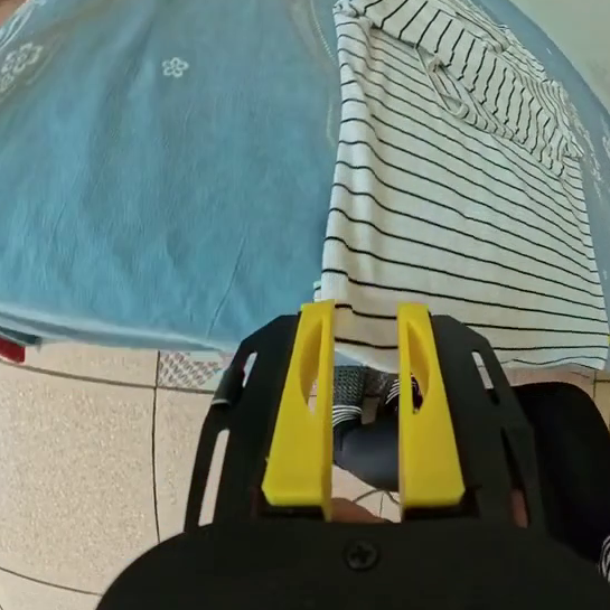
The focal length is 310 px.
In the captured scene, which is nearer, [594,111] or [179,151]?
[179,151]

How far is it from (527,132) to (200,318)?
1.917ft

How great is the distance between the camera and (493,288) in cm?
32.1

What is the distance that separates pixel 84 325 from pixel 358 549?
25.1cm

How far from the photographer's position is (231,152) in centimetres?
23.9

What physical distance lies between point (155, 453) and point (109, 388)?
19.5cm

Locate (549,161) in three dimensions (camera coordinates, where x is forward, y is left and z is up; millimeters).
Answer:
(424, -432, 273)

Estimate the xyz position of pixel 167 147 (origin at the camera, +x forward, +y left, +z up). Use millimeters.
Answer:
(220, 111, 122)

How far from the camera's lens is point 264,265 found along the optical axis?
23.7 centimetres

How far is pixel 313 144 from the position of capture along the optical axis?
266 mm

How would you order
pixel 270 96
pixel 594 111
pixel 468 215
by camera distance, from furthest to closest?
1. pixel 594 111
2. pixel 468 215
3. pixel 270 96

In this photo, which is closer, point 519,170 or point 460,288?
point 460,288

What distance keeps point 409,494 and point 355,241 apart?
0.727ft

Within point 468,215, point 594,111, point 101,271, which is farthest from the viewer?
point 594,111

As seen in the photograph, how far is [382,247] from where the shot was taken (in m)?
0.271

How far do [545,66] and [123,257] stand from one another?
1.048 meters

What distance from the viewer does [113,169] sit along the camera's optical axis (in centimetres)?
20.3

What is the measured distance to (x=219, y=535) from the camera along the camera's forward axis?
0.051 meters

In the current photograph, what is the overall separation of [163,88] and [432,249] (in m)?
0.293

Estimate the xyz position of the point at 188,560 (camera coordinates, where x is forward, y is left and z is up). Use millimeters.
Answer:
(46, 25, -47)

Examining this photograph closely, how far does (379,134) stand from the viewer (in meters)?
0.294

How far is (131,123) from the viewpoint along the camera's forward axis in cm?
21.1

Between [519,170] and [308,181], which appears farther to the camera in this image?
[519,170]
